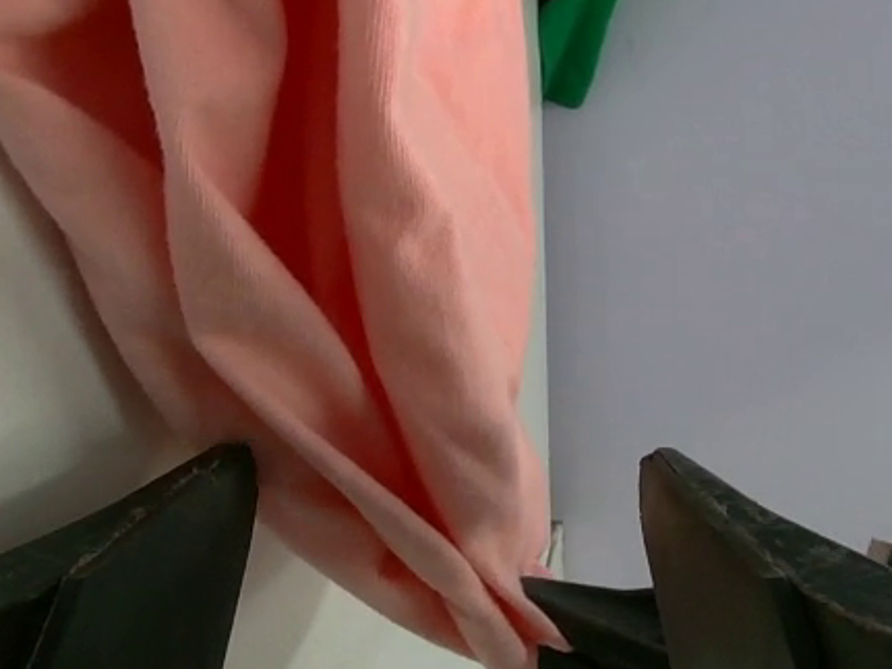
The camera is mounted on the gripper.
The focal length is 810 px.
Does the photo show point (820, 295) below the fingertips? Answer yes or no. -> no
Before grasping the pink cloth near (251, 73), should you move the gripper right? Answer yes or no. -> no
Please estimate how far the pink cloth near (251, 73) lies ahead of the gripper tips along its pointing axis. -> about 20 millimeters
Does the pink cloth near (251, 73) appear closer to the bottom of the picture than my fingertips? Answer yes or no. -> no
